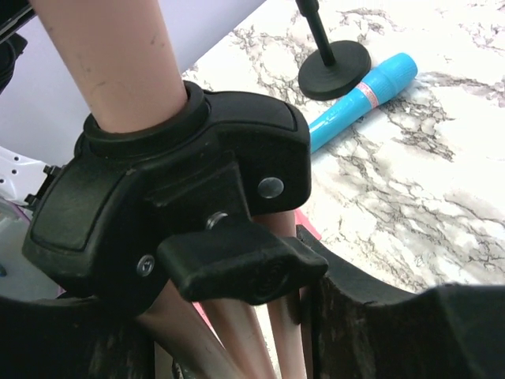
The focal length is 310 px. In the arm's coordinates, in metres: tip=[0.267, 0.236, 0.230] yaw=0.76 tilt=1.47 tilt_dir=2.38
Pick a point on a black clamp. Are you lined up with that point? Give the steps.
Black clamp: pixel (150, 207)
Going straight down, the gripper lands at: (346, 316)
Error right in the picture ≈ 0.021 m, ignoring height (the point only appears left of the landing spot because of the viewpoint)
Error up in the picture ≈ -0.032 m, ignoring height (the point only appears above the landing spot because of the viewpoint)
Picture right, in the arm's axes = (cos(yaw), sin(yaw)) = (cos(0.76), sin(0.76)) = (0.725, 0.689)
Picture up, in the arm's axes = (-sin(yaw), cos(yaw)) = (-0.689, 0.725)
Move = error right × picture right + error up × picture up = 0.021 × (0.725, 0.689) + (-0.032) × (-0.689, 0.725) = (0.037, -0.009) m
Target = tip + move = (0.267, 0.236) + (0.037, -0.009) = (0.304, 0.227) m
Length of the move = √(0.037² + (-0.009)²) = 0.038 m
Lined up (within 0.02 m)? 0.038 ≥ 0.02, so no
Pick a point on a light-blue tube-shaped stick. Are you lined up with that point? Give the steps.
Light-blue tube-shaped stick: pixel (388, 79)
Going straight down, the gripper lands at: (346, 316)
Error right in the picture ≈ 0.106 m
Error up in the picture ≈ 0.254 m
Picture right, in the arm's axes = (cos(yaw), sin(yaw)) = (cos(0.76), sin(0.76)) = (0.725, 0.689)
Picture up, in the arm's axes = (-sin(yaw), cos(yaw)) = (-0.689, 0.725)
Move = error right × picture right + error up × picture up = 0.106 × (0.725, 0.689) + 0.254 × (-0.689, 0.725) = (-0.098, 0.257) m
Target = tip + move = (0.267, 0.236) + (-0.098, 0.257) = (0.169, 0.493) m
Length of the move = √((-0.098)² + 0.257²) = 0.275 m
Lined up (within 0.02 m)? 0.275 ≥ 0.02, so no
